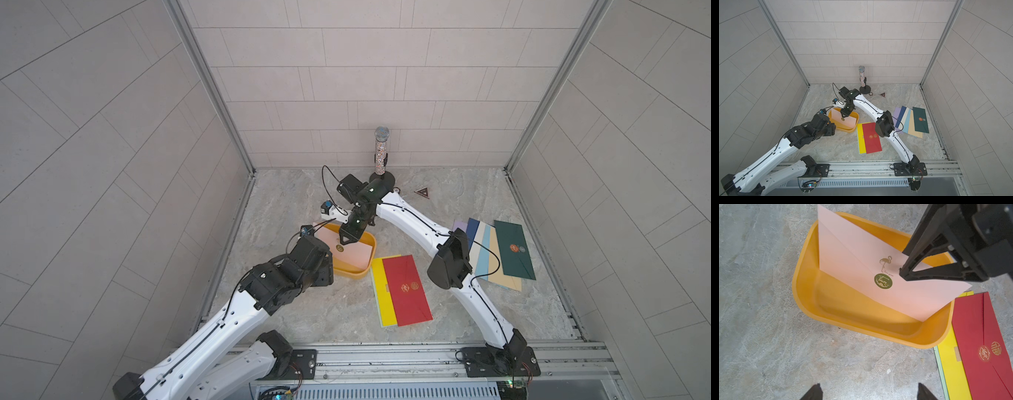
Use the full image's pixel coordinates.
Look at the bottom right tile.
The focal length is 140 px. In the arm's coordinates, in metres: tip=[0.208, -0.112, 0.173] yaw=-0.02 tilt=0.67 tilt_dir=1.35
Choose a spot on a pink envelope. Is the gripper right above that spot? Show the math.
Pink envelope: pixel (865, 258)
Where the gripper would land: (856, 355)
Offset right in the image: about 0.007 m
Offset up in the image: about 0.138 m
Image right, in the arm's axes = (cos(yaw), sin(yaw)) = (cos(-0.02), sin(-0.02)) = (1.000, -0.020)
Image up, in the arm's axes = (-sin(yaw), cos(yaw)) = (0.020, 1.000)
Move = offset right * image right + offset up * image up = 0.007 * (1.000, -0.020) + 0.138 * (0.020, 1.000) = (0.010, 0.138) m
Target = tip + move = (0.208, -0.112) + (0.010, 0.138) = (0.218, 0.026) m
Length of the move = sqrt(0.010^2 + 0.138^2) = 0.138 m
Lined up (within 0.02 m)? 0.138 >= 0.02, so no
